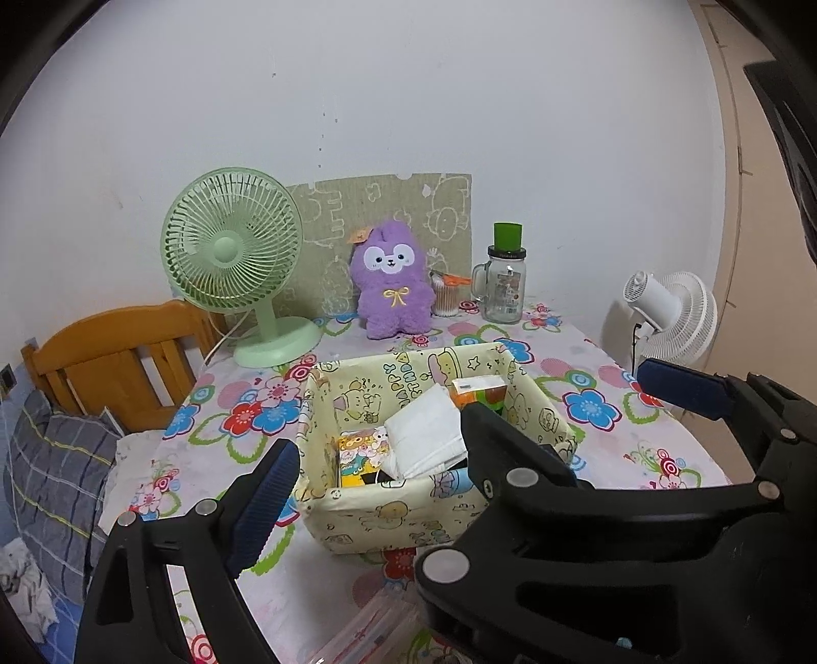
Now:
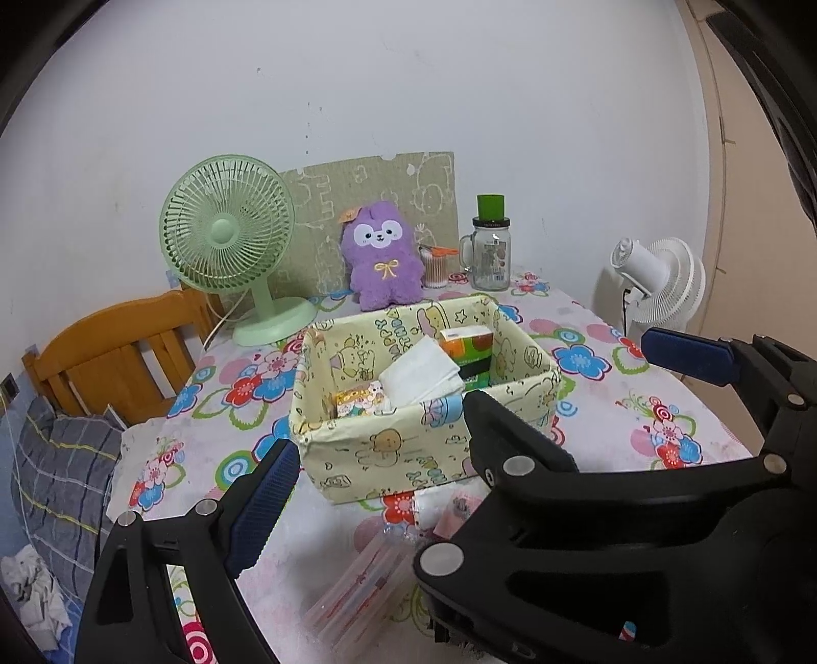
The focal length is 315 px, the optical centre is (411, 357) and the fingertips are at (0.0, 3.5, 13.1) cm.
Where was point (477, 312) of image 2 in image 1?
[491, 359]
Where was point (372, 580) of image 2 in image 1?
[372, 638]
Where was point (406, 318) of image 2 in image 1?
[416, 363]
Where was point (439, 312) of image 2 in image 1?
[451, 358]
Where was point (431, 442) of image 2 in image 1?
[438, 509]
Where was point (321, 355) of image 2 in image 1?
[325, 397]
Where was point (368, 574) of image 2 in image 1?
[368, 632]
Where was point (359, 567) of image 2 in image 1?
[359, 625]
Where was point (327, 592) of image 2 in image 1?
[326, 645]
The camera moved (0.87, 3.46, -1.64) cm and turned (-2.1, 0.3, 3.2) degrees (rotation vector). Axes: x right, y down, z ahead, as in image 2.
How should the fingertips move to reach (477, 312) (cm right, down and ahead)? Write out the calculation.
Match in image 1: (491, 359)
Lens distortion: small
Corrected for the turn = (491, 359) rotated by (2.1, -0.3, -3.2) degrees = (489, 343)
Parallax in y = 343 − 312 = 31 px
Pixels from centre = 343 − 357 = -14 px
Depth = (focal length × move down − pixels from centre × move ahead) ÷ parallax = (315 × 3.46 − (-14) × (-1.64)) ÷ 31 = (1089.9 − 22.96) ÷ 31 = 1066.94 ÷ 31 = 34.4 cm
Right of the camera ≈ 7.4 cm
Down from the camera ≈ -5.0 cm
From the fingertips = (right, down, depth) − fingertips = (7.4, -5.0, 34.4) − (0.0, 3.5, 13.1) = (7.4, -8.5, 21.3) cm
Would the fingertips close on that exact spot? no
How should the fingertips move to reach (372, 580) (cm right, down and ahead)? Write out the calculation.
Match in image 1: (372, 638)
Lens distortion: too large to triangulate
Depth ≈ 16.8 cm
Right of the camera ≈ -2.6 cm
Down from the camera ≈ 14.7 cm
From the fingertips = (right, down, depth) − fingertips = (-2.6, 14.7, 16.8) − (0.0, 3.5, 13.1) = (-2.6, 11.2, 3.7) cm
Would the fingertips close on that exact spot? no
